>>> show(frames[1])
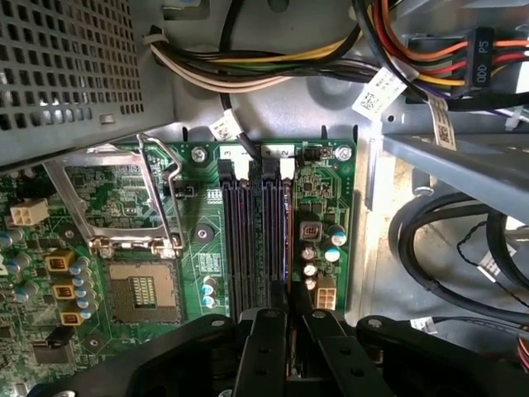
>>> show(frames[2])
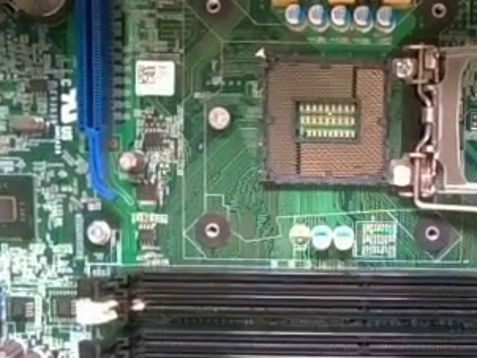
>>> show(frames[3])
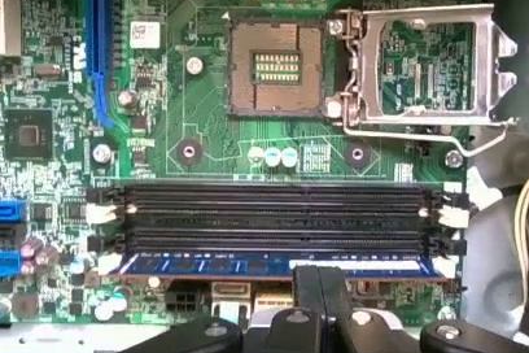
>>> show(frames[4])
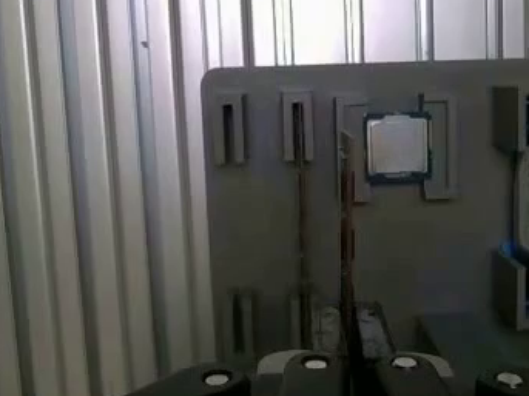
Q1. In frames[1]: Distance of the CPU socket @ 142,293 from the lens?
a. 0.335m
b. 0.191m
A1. b

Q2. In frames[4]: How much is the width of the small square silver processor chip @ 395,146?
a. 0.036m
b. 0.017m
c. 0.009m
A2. a

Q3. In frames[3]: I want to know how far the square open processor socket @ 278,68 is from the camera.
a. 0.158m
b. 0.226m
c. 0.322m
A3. b

